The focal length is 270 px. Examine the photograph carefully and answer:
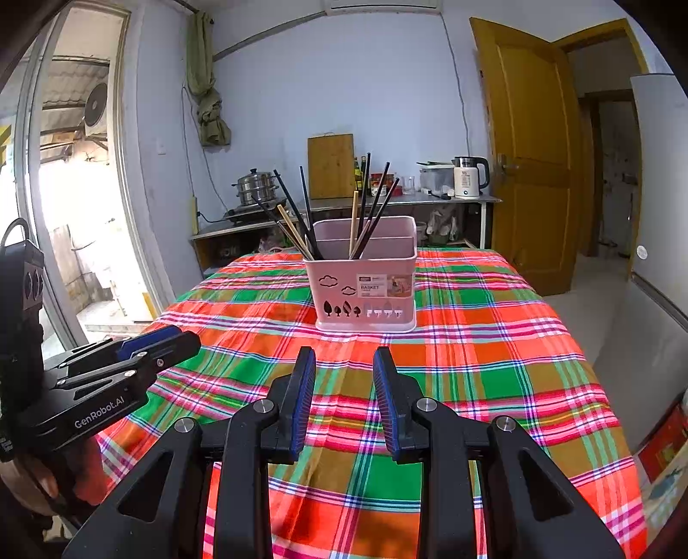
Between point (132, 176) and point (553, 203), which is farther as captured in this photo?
point (553, 203)

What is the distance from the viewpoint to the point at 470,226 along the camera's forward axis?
1.576m

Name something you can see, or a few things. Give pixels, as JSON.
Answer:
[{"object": "open doorway", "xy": [78, 207]}]

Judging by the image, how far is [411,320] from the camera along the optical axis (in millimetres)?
363

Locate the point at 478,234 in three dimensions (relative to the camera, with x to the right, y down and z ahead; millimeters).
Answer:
(842, -334, 1461)

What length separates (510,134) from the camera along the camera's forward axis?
1.146 m

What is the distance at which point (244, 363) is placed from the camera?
331 millimetres

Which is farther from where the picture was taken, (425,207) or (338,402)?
(425,207)

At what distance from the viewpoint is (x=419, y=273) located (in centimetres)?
49.6

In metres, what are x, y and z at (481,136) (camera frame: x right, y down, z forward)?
(0.999, -1.088, 1.471)

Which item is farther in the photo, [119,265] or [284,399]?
[119,265]

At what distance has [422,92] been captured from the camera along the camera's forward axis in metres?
1.385

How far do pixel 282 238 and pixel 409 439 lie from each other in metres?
1.506

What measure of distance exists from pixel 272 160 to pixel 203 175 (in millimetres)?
504

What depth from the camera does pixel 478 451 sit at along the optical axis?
0.199ft

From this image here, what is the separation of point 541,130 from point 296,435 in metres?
1.937

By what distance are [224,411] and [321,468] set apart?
0.133 metres

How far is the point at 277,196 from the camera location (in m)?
1.671
